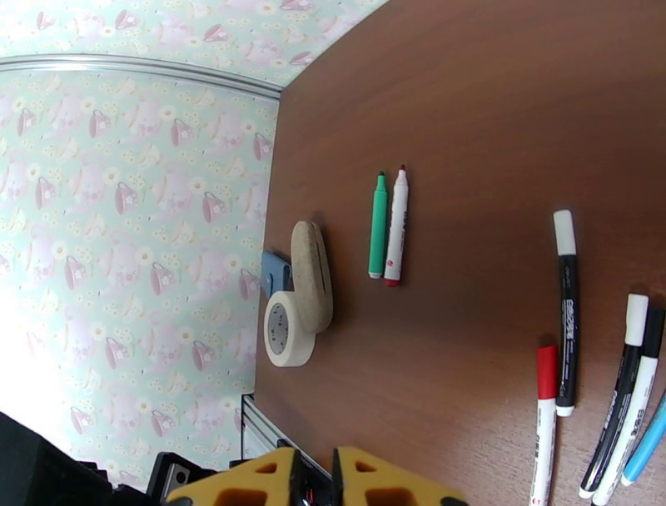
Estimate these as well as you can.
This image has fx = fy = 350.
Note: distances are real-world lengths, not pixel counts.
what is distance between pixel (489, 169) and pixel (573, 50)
0.149 metres

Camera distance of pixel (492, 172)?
0.270 metres

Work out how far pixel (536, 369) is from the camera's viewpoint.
0.223 metres

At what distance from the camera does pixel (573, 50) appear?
0.178 metres

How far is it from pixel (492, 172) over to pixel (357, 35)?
0.374 metres

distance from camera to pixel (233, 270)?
0.748 metres

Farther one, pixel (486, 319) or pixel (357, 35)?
Pixel (357, 35)

